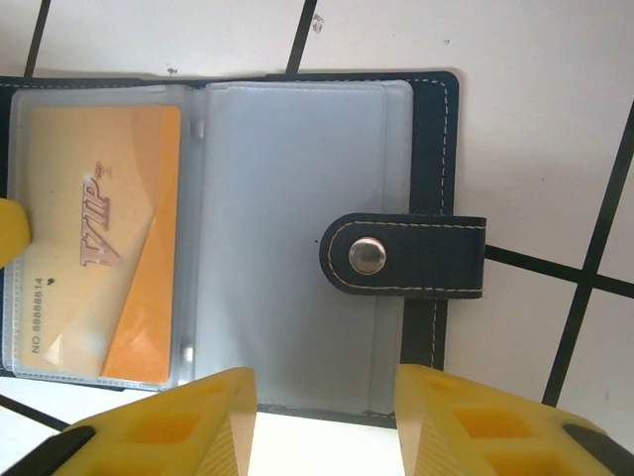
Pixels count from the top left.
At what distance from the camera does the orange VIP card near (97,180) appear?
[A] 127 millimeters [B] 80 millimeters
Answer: A
